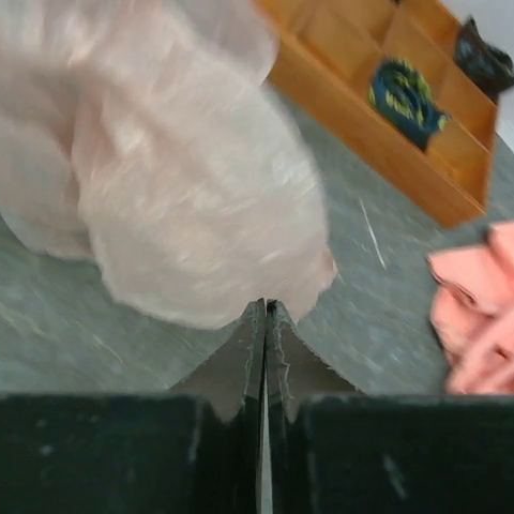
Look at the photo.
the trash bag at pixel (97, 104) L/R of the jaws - Left
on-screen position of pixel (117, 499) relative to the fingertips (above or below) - Below
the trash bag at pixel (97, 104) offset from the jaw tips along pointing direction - 0.062 metres
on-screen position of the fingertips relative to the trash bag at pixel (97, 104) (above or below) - Below
